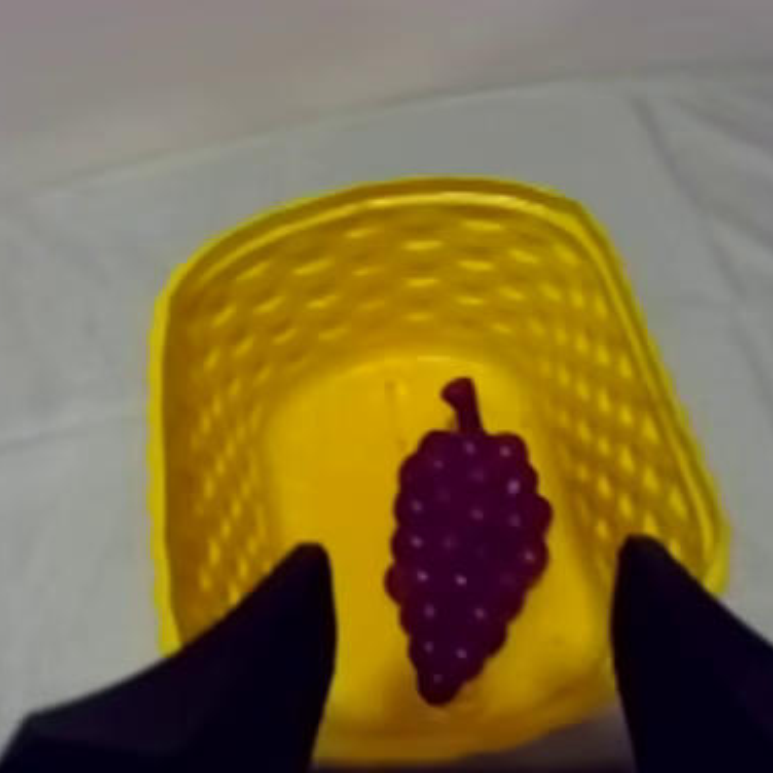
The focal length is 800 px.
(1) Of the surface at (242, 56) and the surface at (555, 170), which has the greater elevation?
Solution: The surface at (242, 56)
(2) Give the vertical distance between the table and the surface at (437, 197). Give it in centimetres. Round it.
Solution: 9 cm
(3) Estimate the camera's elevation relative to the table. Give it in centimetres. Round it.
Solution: 34 cm
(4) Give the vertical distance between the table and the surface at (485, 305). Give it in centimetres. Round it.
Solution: 3 cm
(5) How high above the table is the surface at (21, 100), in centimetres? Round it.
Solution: 7 cm
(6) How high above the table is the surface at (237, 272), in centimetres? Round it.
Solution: 9 cm
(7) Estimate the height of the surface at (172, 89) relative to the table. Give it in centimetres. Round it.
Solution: 4 cm
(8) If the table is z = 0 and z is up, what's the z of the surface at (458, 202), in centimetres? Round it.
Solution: 9 cm
